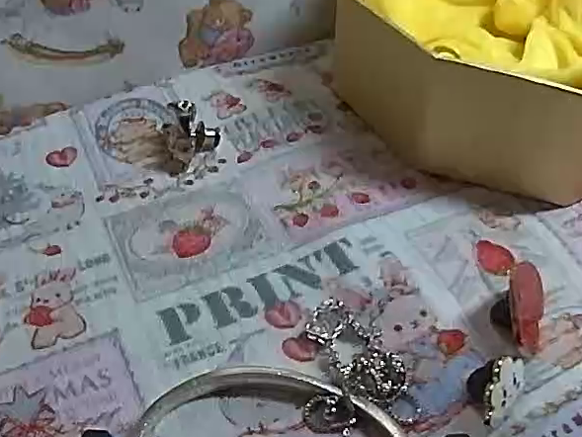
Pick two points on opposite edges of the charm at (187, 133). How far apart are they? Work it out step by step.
Real size: about 1.9 cm
Edges: (171, 103), (200, 156)
Apparent size = sqrt((200 - 171)^2 + (156 - 103)^2) = 60 px
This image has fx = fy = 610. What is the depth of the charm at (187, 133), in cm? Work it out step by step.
Distance = focal length * real size / apparent size = 610 * 1.9 / 60 = 19.3 cm
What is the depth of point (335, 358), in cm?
13.8
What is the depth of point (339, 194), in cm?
17.0
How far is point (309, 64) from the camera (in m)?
0.213
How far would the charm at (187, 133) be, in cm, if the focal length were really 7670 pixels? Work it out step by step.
Distance = focal length * real size / apparent size = 7670 * 1.9 / 60 = 242.9 cm
